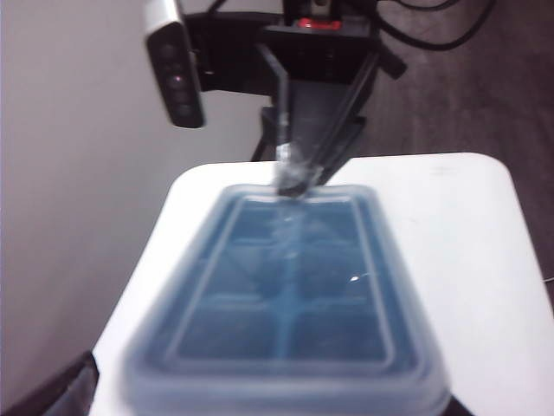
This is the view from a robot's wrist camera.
how far away is the spot at pixel (177, 155) from the camera in this shot
Reply in plain English.
Answer:
Maybe 112.5 cm.
What's the distance to the spot at pixel (431, 126) from the camera position? Reply in plain English.
Answer:
166.4 cm, roughly.
Kindly provide the distance between the spot at pixel (482, 276) and the spot at pixel (53, 365). Reply in plain English.
Answer:
They're about 76.2 cm apart.
Find the distance between the spot at pixel (53, 365) and the camera. Reply in plain English.
Answer:
Roughly 74.6 cm.
Report the depth value at the spot at pixel (503, 177). Reply in plain English.
Answer:
Roughly 47.6 cm from the viewpoint.
what depth is the spot at pixel (95, 320) at
Reply in plain English.
Answer:
84.8 cm.
Distance of the spot at pixel (165, 274) from the lens? Reply in plain English.
Answer:
That's 47.8 cm.
